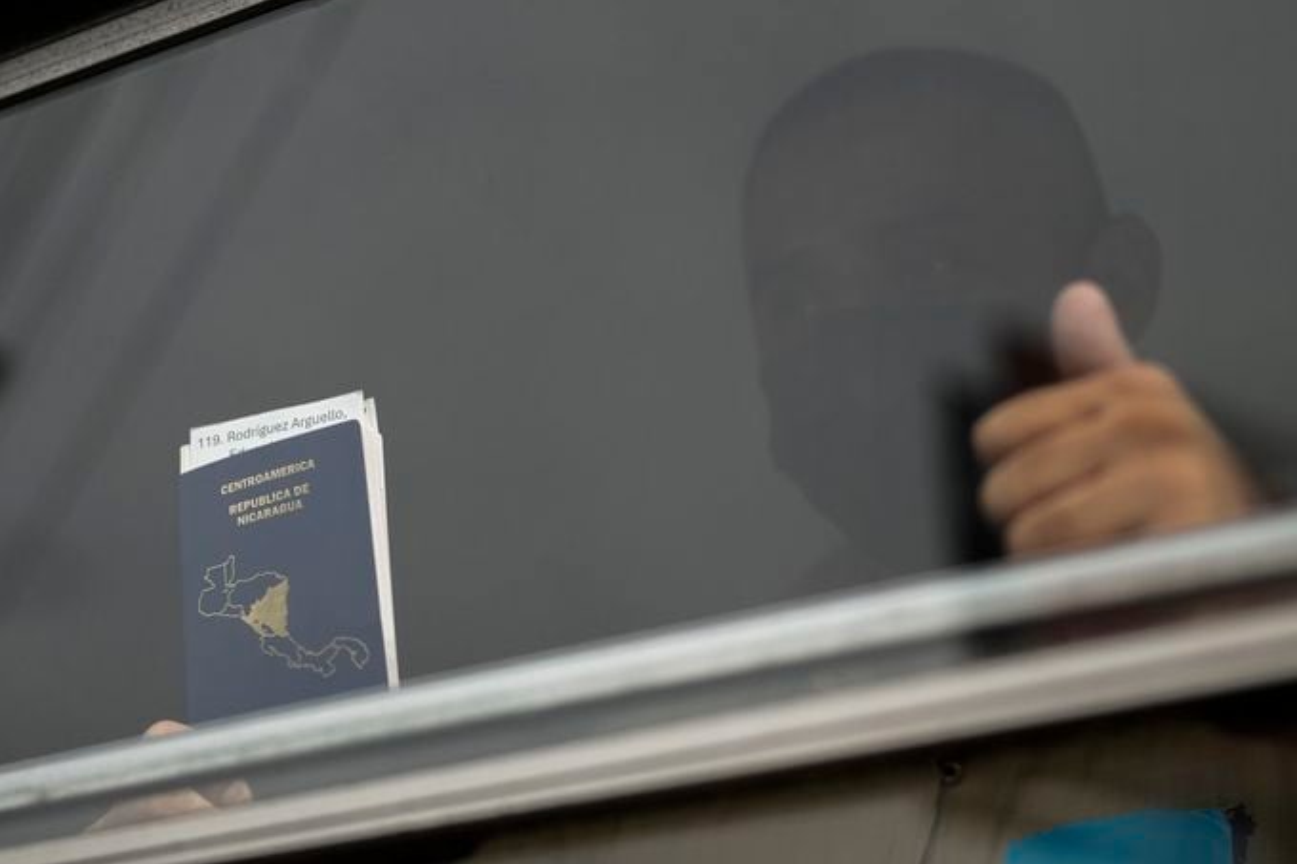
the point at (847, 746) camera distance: 950 millimeters
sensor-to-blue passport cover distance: 1195 millimeters
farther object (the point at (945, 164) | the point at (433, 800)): the point at (945, 164)
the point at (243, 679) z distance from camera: 1195 millimeters
